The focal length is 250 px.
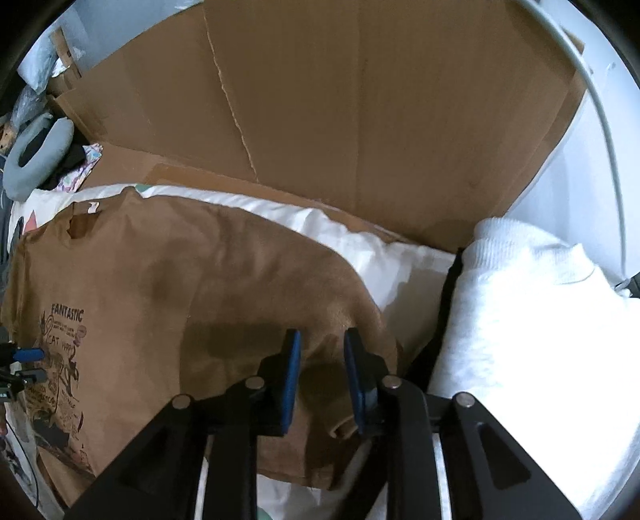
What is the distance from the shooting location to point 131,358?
0.538 ft

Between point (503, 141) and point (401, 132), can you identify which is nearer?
point (503, 141)

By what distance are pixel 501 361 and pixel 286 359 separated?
0.10 meters

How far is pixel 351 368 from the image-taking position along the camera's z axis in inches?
3.77

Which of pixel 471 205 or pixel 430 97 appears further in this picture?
pixel 471 205

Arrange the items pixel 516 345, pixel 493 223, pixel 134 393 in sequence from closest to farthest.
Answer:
pixel 516 345
pixel 493 223
pixel 134 393

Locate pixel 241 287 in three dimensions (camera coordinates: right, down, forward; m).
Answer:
(-0.063, 0.012, 0.188)

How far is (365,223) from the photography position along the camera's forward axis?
0.23 meters

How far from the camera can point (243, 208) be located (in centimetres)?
22.8

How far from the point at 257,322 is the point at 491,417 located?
0.510ft

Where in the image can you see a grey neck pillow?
[36,156]

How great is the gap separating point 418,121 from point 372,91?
3.2 cm

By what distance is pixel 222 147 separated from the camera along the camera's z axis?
23.0 centimetres

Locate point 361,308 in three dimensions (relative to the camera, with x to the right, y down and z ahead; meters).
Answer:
(0.026, 0.024, 0.163)

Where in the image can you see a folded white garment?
(540, 320)

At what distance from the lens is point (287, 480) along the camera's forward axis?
130 millimetres

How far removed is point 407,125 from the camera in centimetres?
12.4

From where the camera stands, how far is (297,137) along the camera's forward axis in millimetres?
173

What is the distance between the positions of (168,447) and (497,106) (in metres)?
0.20
